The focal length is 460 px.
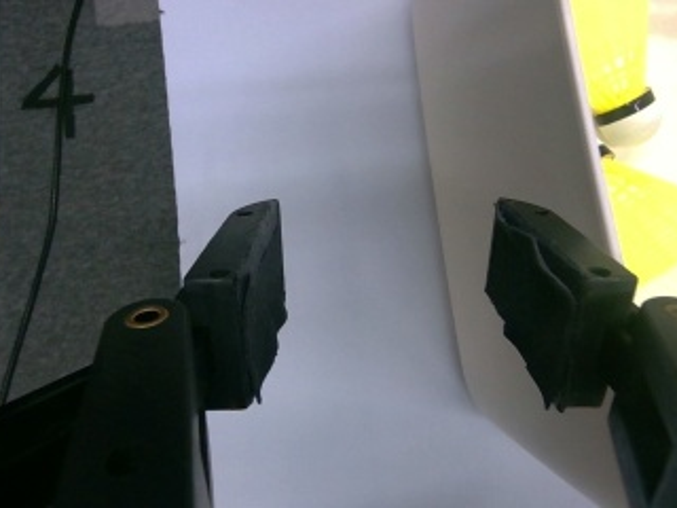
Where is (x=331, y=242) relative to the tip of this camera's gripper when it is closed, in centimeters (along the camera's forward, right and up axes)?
(12.5, -1.2, 0.1)

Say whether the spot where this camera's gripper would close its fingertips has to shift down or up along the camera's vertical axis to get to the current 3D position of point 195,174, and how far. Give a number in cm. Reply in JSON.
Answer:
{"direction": "up", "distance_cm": 3.6}

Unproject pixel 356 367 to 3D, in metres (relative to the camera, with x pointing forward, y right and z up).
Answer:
(0.225, 0.009, -0.055)

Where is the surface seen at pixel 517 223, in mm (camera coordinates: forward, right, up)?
(98, 39, 7)

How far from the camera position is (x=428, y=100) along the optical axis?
0.23 metres

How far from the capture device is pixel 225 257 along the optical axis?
0.281 ft

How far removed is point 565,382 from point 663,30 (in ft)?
0.86

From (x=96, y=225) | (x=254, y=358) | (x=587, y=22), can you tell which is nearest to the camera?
(x=254, y=358)

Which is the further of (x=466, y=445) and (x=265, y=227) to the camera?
(x=466, y=445)

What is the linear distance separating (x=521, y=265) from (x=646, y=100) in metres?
0.18

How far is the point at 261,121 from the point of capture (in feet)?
0.79

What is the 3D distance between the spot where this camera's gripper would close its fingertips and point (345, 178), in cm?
13.4

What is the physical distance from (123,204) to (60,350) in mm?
291

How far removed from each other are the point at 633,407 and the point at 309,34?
0.24 meters

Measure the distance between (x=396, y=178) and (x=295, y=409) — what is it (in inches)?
4.95

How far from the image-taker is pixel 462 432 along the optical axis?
22.1 cm

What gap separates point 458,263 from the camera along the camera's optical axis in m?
0.21

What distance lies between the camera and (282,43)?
0.25m

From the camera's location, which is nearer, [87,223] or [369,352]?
[369,352]

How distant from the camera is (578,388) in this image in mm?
80

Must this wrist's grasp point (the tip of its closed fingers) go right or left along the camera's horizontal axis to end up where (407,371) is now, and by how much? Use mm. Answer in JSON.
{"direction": "right", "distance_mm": 25}

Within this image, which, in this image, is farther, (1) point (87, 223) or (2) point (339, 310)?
(1) point (87, 223)

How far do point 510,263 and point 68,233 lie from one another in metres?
0.96

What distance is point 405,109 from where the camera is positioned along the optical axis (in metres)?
0.24

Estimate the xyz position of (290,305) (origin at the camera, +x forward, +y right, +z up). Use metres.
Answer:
(0.228, -0.023, -0.026)

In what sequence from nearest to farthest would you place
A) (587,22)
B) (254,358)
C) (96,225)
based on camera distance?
(254,358) < (587,22) < (96,225)

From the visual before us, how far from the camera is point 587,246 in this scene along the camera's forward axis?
0.09m
